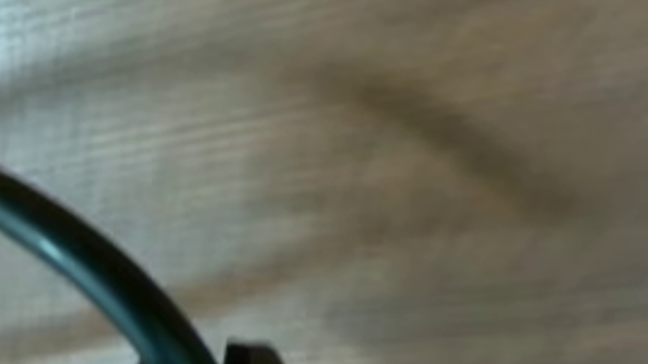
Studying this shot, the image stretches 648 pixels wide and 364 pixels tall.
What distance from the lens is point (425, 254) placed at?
0.116 metres

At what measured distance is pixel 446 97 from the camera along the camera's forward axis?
0.108 meters

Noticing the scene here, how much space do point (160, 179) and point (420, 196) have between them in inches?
1.52

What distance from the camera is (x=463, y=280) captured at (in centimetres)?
11.6

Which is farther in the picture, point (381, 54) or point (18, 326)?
point (18, 326)

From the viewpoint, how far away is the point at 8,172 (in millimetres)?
121

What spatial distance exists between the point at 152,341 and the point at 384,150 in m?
0.043

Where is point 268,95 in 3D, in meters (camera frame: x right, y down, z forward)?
(-0.008, -0.012, 0.111)

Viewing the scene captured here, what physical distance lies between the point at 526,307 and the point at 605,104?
3.1 centimetres

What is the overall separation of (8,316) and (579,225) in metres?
0.091

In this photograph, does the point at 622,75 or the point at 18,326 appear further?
the point at 18,326

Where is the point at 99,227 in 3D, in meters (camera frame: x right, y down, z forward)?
(-0.036, 0.007, 0.122)

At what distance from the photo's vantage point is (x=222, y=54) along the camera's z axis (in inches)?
4.33

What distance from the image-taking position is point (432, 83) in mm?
107

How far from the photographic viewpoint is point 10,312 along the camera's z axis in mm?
130

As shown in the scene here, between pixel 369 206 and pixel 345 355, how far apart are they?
0.080 feet

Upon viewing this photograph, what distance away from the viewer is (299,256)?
119 mm

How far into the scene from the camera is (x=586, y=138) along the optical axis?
107 millimetres

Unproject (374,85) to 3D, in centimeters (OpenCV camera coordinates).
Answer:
(0.7, -1.3, 10.9)
